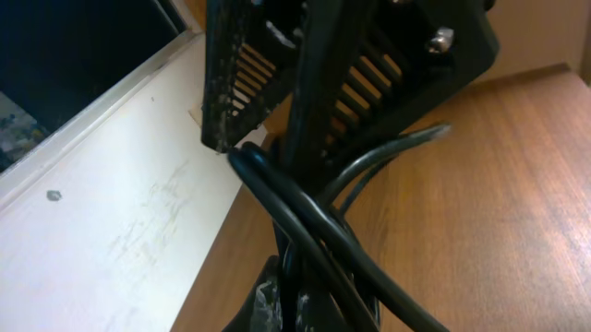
Question: What depth would a depth sensor at the camera report for point (x=408, y=282)?
Answer: 46.3 centimeters

Question: the depth at point (x=320, y=292)?
Answer: 7.0 centimeters

Question: Which of point (x=312, y=53) and point (x=39, y=112) is at the front, depth-wise?
Answer: Point (x=312, y=53)

